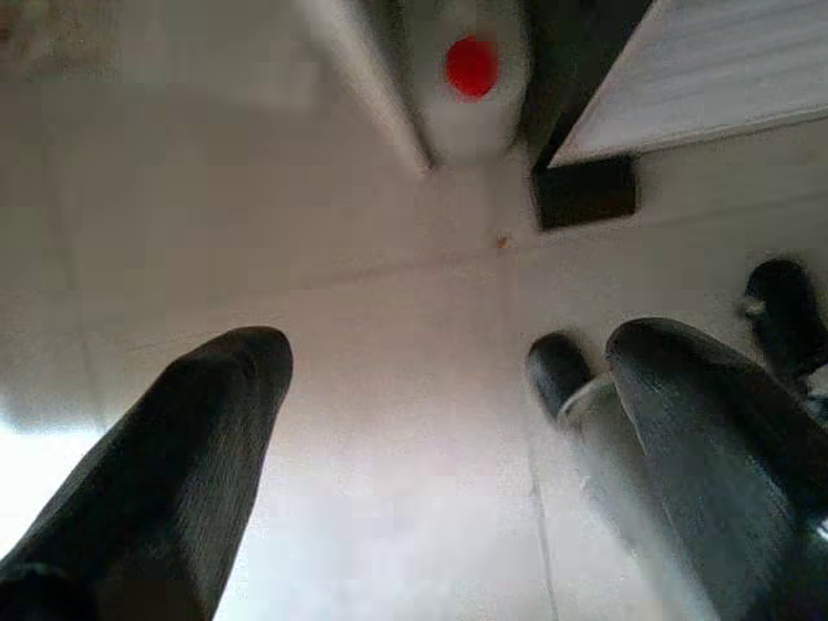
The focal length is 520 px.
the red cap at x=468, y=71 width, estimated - 4.1cm.
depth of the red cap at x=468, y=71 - 38.4cm.
